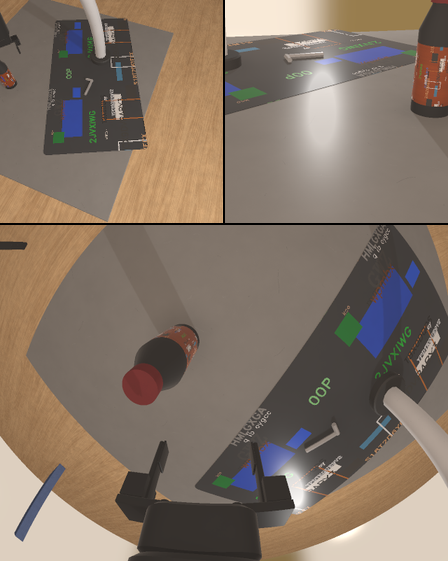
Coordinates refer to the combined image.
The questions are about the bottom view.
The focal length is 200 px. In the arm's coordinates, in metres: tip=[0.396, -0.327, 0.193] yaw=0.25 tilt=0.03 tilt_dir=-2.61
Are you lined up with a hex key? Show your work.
Hex key: at (324, 439)
Going straight down, the gripper lands at: (218, 368)
Error right in the image ≈ 0.206 m
Error up in the image ≈ -0.135 m
Image right, in the arm's axes = (cos(yaw), sin(yaw)) = (cos(0.25), sin(0.25)) = (0.969, 0.247)
Image up, in the arm's axes = (-sin(yaw), cos(yaw)) = (-0.247, 0.969)
Move = error right * image right + error up * image up = 0.206 * (0.969, 0.247) + (-0.135) * (-0.247, 0.969) = (0.233, -0.080) m
Target = tip + move = (0.396, -0.327) + (0.233, -0.080) = (0.629, -0.407) m
Length of the move = sqrt(0.233^2 + (-0.080)^2) = 0.246 m
Lined up (within 0.02 m)? 0.246 >= 0.02, so no
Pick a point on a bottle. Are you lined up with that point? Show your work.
Bottle: at (160, 363)
Going straight down, the gripper lands at: (218, 368)
Error right in the image ≈ -0.040 m
Error up in the image ≈ 0.053 m
Image right, in the arm's axes = (cos(yaw), sin(yaw)) = (cos(0.25), sin(0.25)) = (0.969, 0.247)
Image up, in the arm's axes = (-sin(yaw), cos(yaw)) = (-0.247, 0.969)
Move = error right * image right + error up * image up = -0.040 * (0.969, 0.247) + 0.053 * (-0.247, 0.969) = (-0.052, 0.041) m
Target = tip + move = (0.396, -0.327) + (-0.052, 0.041) = (0.344, -0.286) m
Length of the move = sqrt((-0.052)^2 + 0.041^2) = 0.066 m
Lined up (within 0.02 m)? 0.066 >= 0.02, so no
